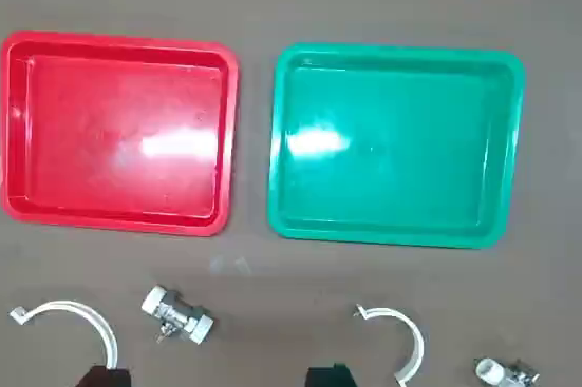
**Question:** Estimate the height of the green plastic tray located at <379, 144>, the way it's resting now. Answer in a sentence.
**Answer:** It's 2.7 cm tall.

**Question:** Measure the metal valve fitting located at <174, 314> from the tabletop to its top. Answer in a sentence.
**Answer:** It stands 4.4 cm high.

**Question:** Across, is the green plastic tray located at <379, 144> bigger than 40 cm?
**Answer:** no

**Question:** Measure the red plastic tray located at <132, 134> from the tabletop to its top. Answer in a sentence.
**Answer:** Its top is 2.5 cm up.

